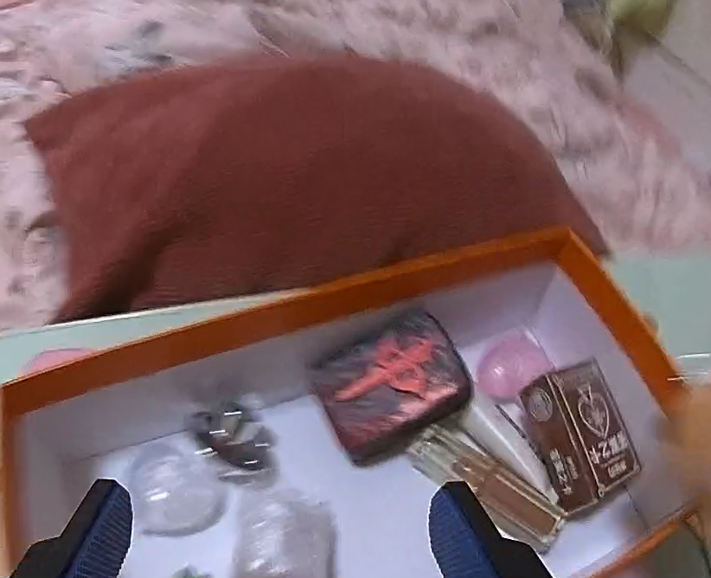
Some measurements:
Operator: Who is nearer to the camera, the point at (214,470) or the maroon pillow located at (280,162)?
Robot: The point at (214,470)
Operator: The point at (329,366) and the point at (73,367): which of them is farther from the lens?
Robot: The point at (329,366)
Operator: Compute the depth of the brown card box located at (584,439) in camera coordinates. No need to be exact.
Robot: 20 cm
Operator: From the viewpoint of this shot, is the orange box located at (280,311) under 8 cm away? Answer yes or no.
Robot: No
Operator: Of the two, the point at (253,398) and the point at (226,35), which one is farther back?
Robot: The point at (226,35)
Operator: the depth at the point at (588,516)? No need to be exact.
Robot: 19 cm
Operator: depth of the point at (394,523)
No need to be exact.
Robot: 19 cm
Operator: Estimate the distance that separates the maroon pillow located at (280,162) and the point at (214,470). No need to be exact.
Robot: 16 cm
